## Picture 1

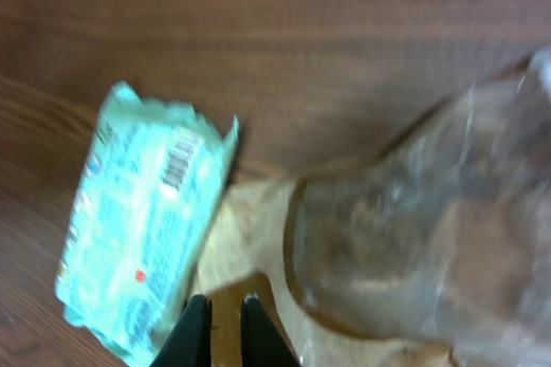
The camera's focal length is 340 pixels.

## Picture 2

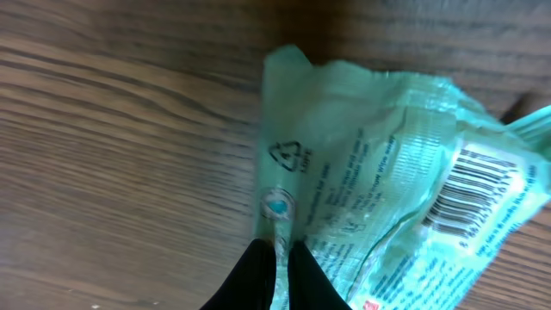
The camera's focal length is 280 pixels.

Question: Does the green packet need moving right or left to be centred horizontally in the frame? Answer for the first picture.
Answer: right

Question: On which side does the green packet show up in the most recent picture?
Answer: right

